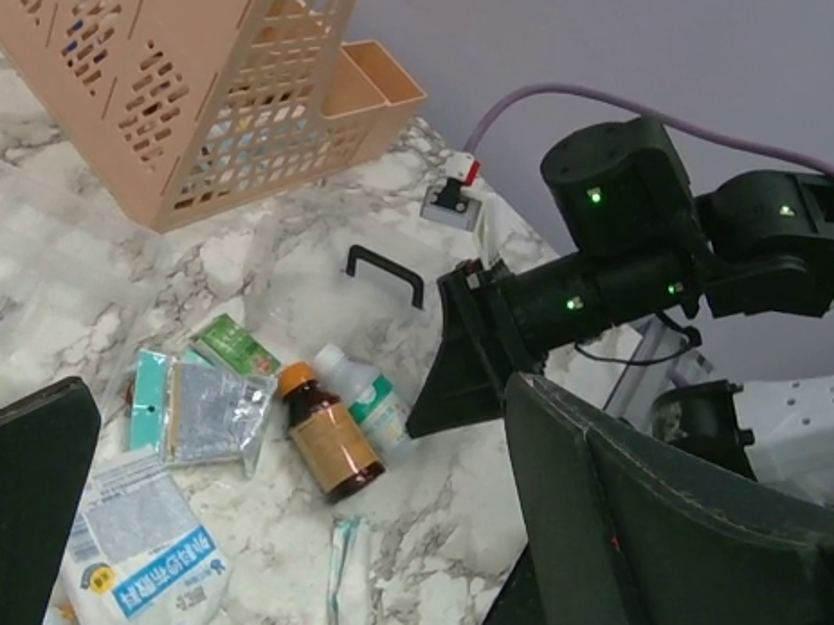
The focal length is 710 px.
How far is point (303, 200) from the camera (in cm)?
66.8
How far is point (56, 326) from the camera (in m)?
0.472
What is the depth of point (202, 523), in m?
0.445
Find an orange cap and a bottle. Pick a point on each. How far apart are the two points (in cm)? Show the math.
Orange cap: at (296, 373), depth ≈ 50.5 cm
Bottle: at (339, 456), depth ≈ 47.5 cm
Offset in the image plane ≈ 6.1 cm
Depth offset = 50.5 - 47.5 = 3.0 cm
Straight-line distance = sqrt(offset in the image plane^2 + depth offset^2) = sqrt(6.1^2 + 3.0^2) = 6.8 cm
